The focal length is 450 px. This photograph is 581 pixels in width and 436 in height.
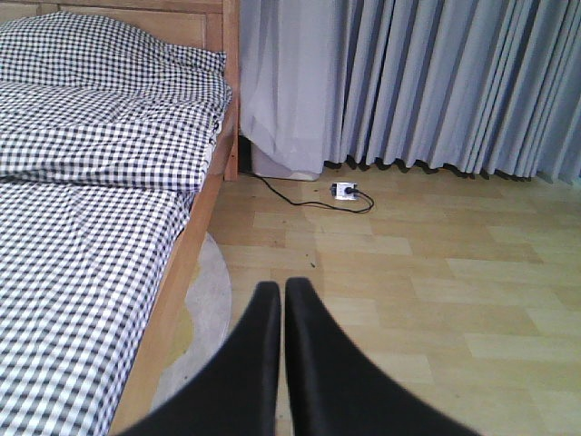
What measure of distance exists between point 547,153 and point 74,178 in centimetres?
219.8

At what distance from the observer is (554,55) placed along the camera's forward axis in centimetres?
201.0

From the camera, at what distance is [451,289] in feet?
5.116

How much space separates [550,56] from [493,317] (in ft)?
4.171

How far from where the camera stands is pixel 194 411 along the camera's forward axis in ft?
0.210

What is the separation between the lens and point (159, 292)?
88.1 cm

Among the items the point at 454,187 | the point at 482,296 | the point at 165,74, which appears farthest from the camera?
the point at 454,187

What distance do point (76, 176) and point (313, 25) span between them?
1.243m

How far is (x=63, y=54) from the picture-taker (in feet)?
5.216

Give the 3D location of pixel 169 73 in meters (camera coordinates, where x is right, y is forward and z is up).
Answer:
(-0.409, 1.664, 0.465)

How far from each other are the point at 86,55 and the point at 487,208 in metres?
1.773

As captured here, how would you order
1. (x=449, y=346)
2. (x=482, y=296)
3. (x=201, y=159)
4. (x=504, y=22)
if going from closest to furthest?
(x=201, y=159), (x=449, y=346), (x=482, y=296), (x=504, y=22)

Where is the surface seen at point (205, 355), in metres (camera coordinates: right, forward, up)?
(-0.204, 1.237, -0.428)

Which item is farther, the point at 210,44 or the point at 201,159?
the point at 210,44

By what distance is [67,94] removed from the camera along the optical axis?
130.3 centimetres

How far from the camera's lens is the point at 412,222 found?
1.912 metres

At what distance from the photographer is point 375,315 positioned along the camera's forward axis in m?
1.427

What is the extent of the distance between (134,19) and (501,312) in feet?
5.623

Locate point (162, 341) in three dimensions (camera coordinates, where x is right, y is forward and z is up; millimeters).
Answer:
(-236, 908, -287)

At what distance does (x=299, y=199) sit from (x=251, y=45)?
69.9cm

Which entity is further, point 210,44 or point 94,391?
point 210,44

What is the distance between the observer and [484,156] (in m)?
2.252

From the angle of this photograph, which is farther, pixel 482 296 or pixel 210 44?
pixel 210 44
